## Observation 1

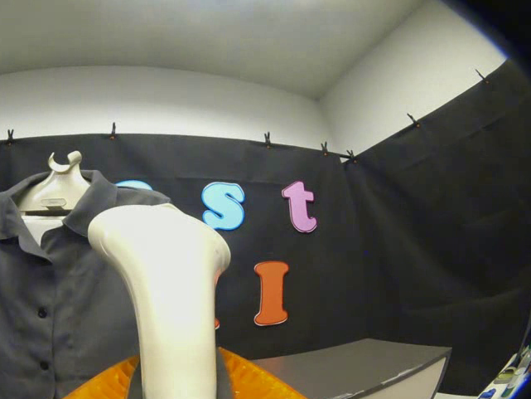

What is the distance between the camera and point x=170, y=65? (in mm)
Looks like 2316 mm.

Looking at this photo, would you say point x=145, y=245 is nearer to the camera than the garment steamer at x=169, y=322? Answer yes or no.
No.

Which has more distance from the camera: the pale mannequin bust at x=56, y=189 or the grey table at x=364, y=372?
The farther one is the grey table.

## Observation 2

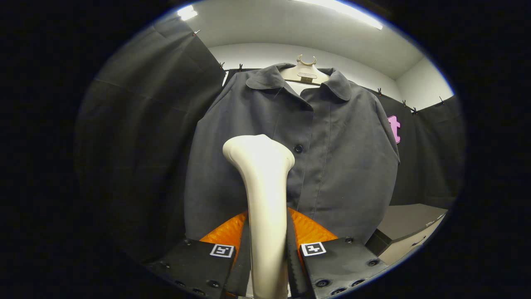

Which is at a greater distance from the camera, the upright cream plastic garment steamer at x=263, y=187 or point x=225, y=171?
Point x=225, y=171 is further.

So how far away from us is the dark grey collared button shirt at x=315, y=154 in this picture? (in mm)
It's about 236 mm away.

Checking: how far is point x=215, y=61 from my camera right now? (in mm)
Roughly 893 mm from the viewpoint.

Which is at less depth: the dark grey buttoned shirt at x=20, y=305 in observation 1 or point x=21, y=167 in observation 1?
The dark grey buttoned shirt at x=20, y=305 in observation 1 is in front.

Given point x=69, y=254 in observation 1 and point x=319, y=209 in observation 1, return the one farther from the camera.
The more distant is point x=319, y=209 in observation 1.

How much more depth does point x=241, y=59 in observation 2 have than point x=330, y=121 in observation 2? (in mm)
That's about 1435 mm.

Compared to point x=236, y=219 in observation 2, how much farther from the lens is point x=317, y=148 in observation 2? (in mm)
Roughly 121 mm farther from the camera.

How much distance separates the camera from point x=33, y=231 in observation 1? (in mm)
It's about 317 mm away.

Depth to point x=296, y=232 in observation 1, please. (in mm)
About 1317 mm from the camera.

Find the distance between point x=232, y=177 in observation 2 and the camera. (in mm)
It's 233 mm away.

